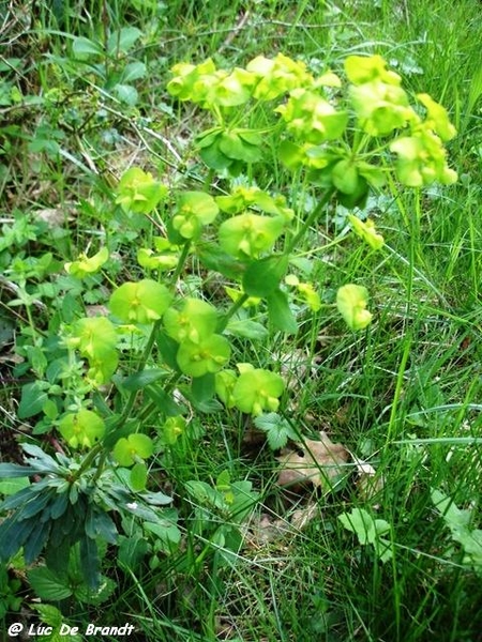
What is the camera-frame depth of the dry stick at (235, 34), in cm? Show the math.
Edges: (249, 11), (218, 53)
Real size across the line of sight ≈ 4.6 cm
Apparent size = √((249 - 218)² + (53 - 11)²) = 52 px
Focal length ≈ 860 px
Depth = focal length · real size / apparent size = 860 · 4.6 / 52 = 76.1 cm
